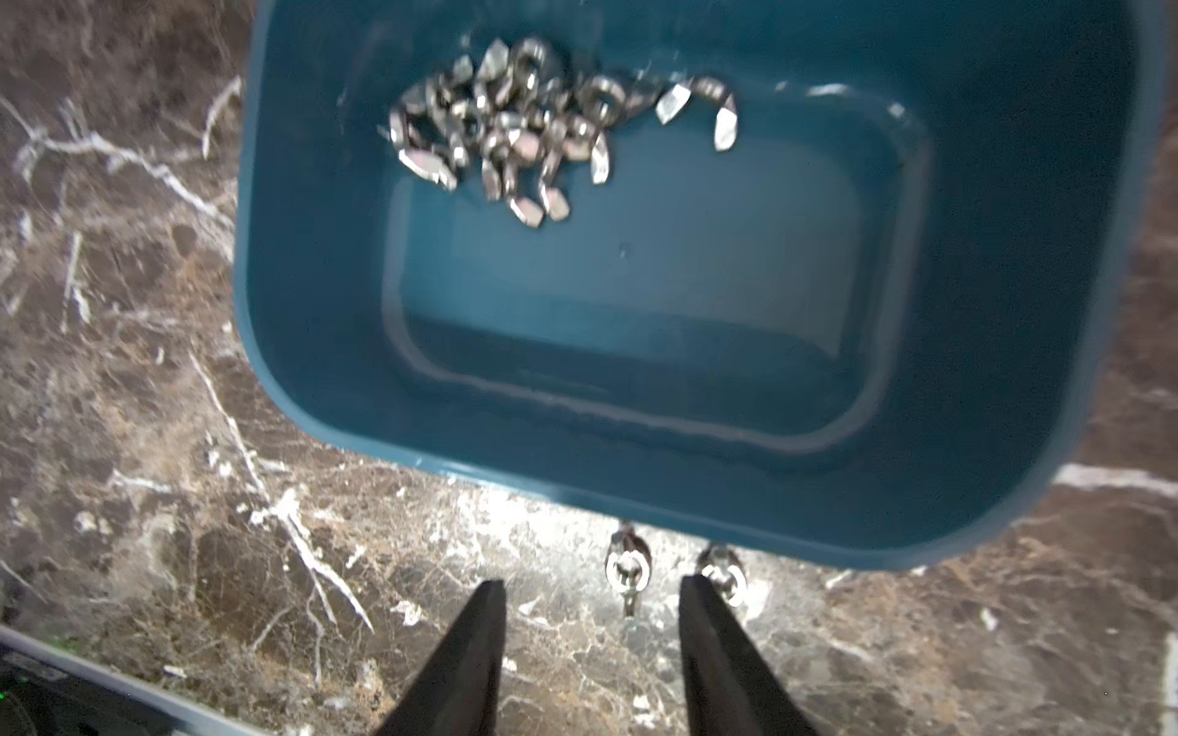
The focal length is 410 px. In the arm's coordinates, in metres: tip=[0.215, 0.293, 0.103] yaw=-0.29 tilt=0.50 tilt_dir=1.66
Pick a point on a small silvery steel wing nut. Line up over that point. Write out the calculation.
Small silvery steel wing nut: at (726, 118)
Spot straight below the gripper: (627, 490)
Gap right in the picture ~ 0.040 m
Gap up in the picture ~ 0.143 m
Picture right, in the arm's axes = (cos(yaw), sin(yaw)) = (cos(-0.29), sin(-0.29)) = (0.958, -0.286)
Picture up, in the arm's axes = (-sin(yaw), cos(yaw)) = (0.286, 0.958)
Move = gap right * picture right + gap up * picture up = 0.040 * (0.958, -0.286) + 0.143 * (0.286, 0.958) = (0.079, 0.126) m
Goal = tip + move = (0.215, 0.293) + (0.079, 0.126) = (0.294, 0.419) m
Distance to move = sqrt(0.079**2 + 0.126**2) = 0.149 m
Lined up before the move (within 0.02 m)? 0.149 >= 0.02, so no
